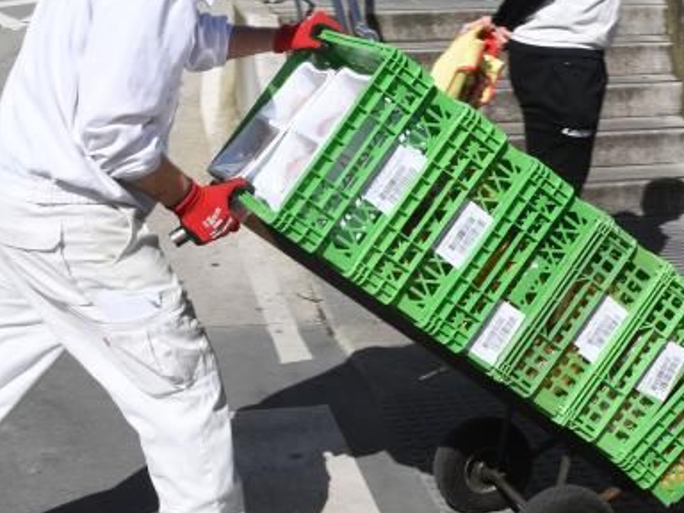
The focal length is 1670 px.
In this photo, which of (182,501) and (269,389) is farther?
(269,389)

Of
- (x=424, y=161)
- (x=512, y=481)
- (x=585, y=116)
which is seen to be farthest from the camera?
(x=585, y=116)

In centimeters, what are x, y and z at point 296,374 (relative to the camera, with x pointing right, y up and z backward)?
(-17, -45, -641)

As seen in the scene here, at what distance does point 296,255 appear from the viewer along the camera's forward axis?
4176mm

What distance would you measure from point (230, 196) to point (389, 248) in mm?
404

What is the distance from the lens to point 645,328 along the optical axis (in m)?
4.36

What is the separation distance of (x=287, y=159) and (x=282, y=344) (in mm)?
2767

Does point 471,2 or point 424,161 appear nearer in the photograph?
point 424,161

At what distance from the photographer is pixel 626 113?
30.3 feet

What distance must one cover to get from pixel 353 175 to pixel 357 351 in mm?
2603

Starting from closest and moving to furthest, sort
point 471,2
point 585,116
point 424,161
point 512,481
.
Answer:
1. point 424,161
2. point 512,481
3. point 585,116
4. point 471,2

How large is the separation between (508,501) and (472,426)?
0.25 meters

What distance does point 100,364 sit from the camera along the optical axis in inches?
166

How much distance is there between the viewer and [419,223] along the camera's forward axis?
412 centimetres

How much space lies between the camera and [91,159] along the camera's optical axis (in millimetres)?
4010

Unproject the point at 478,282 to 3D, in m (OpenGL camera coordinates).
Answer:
(0.34, -0.07, -4.20)

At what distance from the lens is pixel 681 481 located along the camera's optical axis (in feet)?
14.7

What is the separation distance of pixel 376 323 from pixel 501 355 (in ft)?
8.97

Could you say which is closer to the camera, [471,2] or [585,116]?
[585,116]

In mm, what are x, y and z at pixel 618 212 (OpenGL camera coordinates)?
(1433, 225, -8576)

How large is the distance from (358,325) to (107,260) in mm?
2925

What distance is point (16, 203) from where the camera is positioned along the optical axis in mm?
4134

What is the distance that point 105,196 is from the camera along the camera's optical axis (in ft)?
13.4
